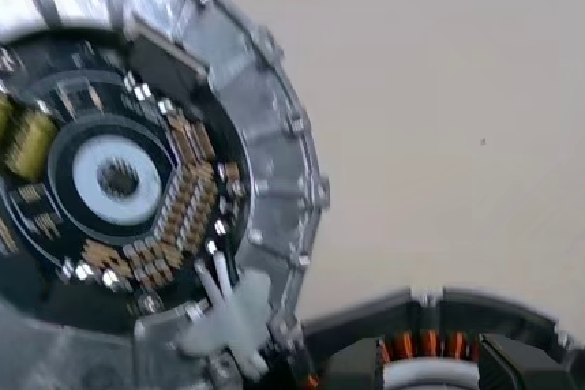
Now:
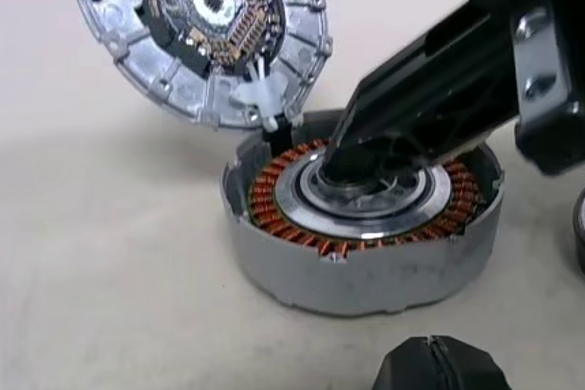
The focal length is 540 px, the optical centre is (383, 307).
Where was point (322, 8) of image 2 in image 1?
[305, 132]
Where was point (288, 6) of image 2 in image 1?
[250, 146]
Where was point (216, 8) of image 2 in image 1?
[125, 192]
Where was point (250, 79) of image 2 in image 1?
[207, 298]
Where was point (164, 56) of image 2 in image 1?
[39, 335]
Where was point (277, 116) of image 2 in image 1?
[263, 348]
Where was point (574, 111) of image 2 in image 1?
moved
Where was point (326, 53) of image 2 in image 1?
[320, 205]
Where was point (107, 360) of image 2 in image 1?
out of view
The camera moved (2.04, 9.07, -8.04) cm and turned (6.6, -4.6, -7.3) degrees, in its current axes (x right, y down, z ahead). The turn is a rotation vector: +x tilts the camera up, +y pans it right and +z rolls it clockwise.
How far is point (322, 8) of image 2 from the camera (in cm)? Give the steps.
In image 1: (305, 132)
Lens distortion: small
With the camera's turn undone = (305, 132) rotated by (-6.6, 4.6, 7.3) degrees = (369, 194)
Parallax in y = 194 - 8 = 186 px
Pixels from centre = 194 - 307 = -113 px
Depth = (focal length × move down - pixels from centre × move ahead) / parallax = (540 × 9.07 - (-113) × (-8.04)) / 186 = (4897.8 - 908.52) / 186 = 3989.28 / 186 = 21.4 cm
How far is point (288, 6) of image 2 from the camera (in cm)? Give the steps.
In image 1: (250, 146)
Lens distortion: small
With the camera's turn undone = (250, 146) rotated by (-6.6, 4.6, 7.3) degrees = (315, 201)
Parallax in y = 201 - 6 = 195 px
Pixels from centre = 201 - 307 = -106 px
Depth = (focal length × move down - pixels from centre × move ahead) / parallax = (540 × 9.07 - (-106) × (-8.04)) / 195 = (4897.8 - 852.24) / 195 = 4045.56 / 195 = 20.7 cm
